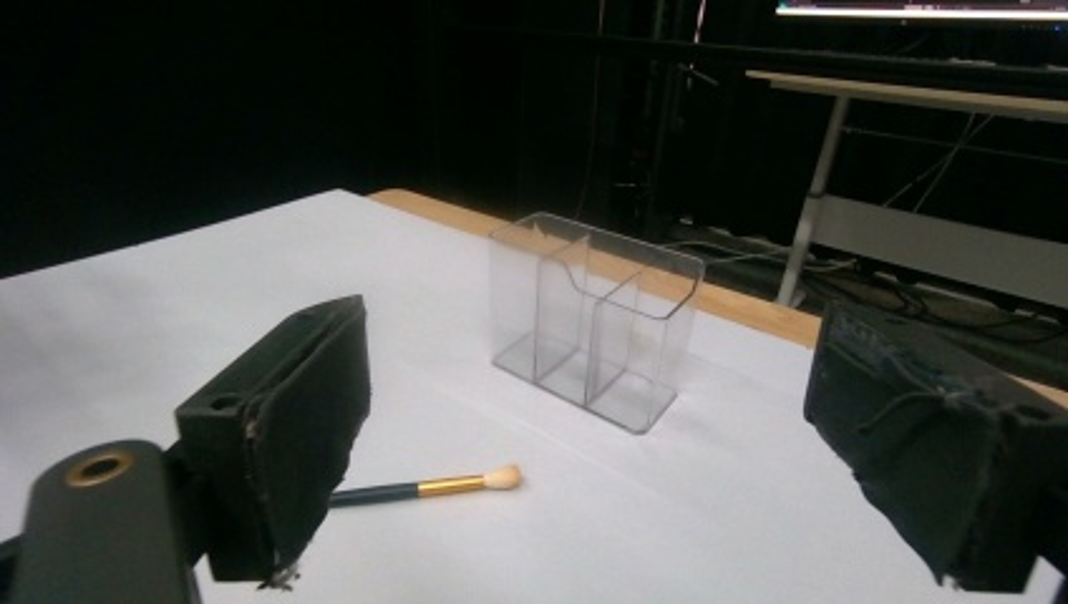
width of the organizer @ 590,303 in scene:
13.0 cm
